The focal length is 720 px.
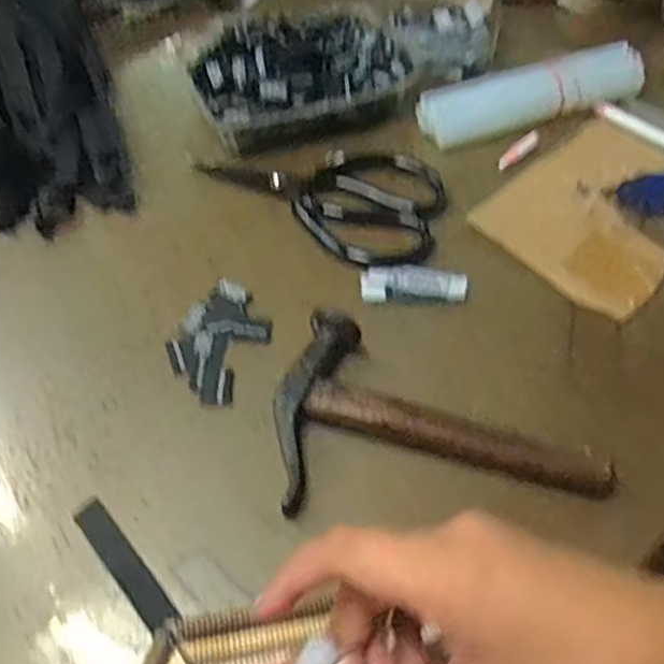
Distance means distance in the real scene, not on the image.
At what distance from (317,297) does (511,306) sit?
0.127 meters

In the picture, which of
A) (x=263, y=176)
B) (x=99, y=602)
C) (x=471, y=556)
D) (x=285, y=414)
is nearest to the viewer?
(x=471, y=556)

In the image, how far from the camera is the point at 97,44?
61.6 centimetres

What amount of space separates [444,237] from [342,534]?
30.7 cm

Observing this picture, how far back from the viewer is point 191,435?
16.32 inches

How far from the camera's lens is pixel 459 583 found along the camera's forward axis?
22.2 cm

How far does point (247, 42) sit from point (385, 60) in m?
0.109

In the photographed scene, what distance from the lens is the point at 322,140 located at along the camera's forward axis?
0.562 meters

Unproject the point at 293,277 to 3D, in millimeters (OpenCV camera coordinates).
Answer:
(-25, -36, 484)

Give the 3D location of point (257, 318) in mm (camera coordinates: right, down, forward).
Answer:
(-48, -9, 461)

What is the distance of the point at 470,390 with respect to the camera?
1.448 ft

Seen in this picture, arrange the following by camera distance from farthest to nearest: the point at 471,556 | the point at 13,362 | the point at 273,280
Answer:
1. the point at 273,280
2. the point at 13,362
3. the point at 471,556

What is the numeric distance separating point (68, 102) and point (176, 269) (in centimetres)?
16.5

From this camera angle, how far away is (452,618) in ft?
0.725

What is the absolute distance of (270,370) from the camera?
0.440 metres

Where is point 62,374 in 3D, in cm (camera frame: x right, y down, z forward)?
(-16.2, 2.6, 43.5)

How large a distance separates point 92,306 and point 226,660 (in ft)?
0.779

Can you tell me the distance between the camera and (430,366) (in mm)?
450

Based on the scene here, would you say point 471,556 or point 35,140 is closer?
point 471,556

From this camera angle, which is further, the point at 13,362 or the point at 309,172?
the point at 309,172

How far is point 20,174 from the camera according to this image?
1.701ft

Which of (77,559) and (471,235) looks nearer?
(77,559)

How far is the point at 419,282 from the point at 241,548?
207 millimetres
